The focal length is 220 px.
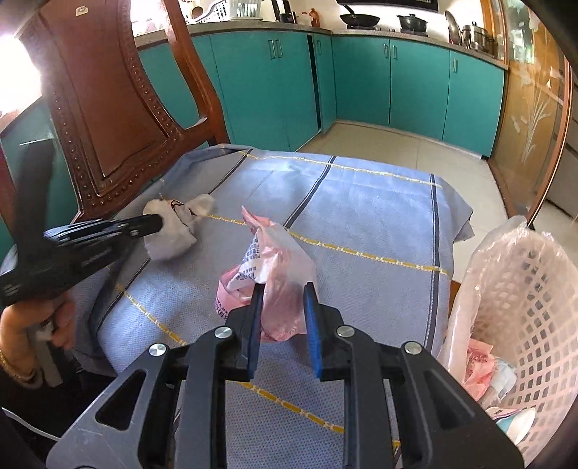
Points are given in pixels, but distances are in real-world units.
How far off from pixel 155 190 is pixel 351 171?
0.298 m

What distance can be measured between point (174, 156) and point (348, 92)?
1550mm

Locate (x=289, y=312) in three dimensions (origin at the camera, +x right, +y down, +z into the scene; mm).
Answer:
(2, 42, 113)

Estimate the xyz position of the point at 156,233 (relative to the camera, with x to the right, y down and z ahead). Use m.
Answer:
(-0.136, -0.001, 0.204)

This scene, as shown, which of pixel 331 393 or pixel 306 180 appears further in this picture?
pixel 306 180

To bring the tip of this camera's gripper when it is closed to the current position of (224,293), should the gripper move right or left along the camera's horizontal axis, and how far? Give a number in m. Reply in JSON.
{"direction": "left", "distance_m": 0.038}

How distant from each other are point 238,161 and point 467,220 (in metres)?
0.436

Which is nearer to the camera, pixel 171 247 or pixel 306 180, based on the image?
pixel 171 247

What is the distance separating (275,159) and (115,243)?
30.7 centimetres

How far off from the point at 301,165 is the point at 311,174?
3.3 cm

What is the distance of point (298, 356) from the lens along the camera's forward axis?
0.493 feet

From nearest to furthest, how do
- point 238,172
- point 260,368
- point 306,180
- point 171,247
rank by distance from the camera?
point 260,368 < point 171,247 < point 306,180 < point 238,172

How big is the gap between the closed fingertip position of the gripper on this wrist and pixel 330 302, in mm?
64

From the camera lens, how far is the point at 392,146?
1271 millimetres

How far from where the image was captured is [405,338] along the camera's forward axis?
142 millimetres

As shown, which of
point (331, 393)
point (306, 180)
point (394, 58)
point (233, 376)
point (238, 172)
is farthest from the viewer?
point (394, 58)

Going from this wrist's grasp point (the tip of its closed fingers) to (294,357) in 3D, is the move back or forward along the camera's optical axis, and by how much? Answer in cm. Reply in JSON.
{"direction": "forward", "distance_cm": 2.1}

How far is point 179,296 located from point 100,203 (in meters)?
0.172

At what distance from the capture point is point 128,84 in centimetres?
21.0

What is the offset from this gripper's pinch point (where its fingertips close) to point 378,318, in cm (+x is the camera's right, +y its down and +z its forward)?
(7.3, 3.2, 3.1)

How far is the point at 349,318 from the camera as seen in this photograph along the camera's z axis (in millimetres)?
166

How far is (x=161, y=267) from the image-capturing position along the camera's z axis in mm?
242

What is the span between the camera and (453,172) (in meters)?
1.028

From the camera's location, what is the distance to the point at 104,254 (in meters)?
0.116

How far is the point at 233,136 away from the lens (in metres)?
0.788

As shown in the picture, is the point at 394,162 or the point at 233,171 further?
the point at 394,162

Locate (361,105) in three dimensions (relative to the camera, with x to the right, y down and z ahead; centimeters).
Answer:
(55.8, -96.3, 140.2)
